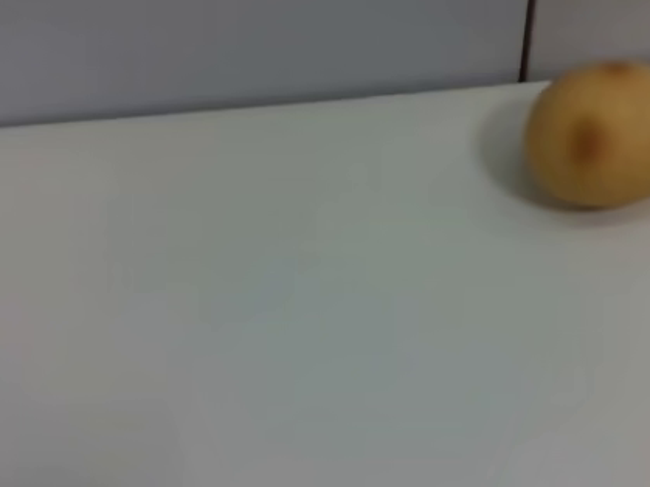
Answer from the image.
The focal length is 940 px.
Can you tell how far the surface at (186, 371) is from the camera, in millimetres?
The depth is 389 mm.
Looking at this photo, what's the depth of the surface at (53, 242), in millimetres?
Looks like 439 mm.
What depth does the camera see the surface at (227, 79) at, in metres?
Depth: 0.515 m.
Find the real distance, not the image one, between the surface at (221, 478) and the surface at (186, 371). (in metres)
Looks like 0.051 m.
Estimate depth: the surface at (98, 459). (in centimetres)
It's roughly 36.8 cm from the lens.
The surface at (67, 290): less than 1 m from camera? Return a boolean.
True
